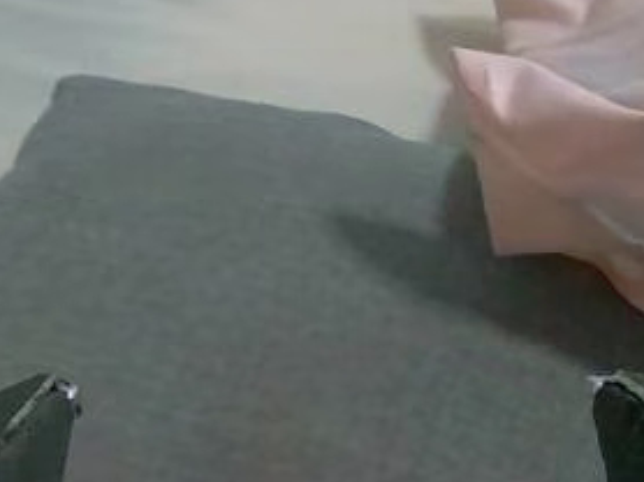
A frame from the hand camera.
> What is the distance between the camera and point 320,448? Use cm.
32.5
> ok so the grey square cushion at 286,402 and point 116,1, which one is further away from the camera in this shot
point 116,1
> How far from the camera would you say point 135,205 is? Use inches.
15.5
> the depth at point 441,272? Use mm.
362
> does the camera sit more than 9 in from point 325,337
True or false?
true
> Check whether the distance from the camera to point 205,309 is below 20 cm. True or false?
false
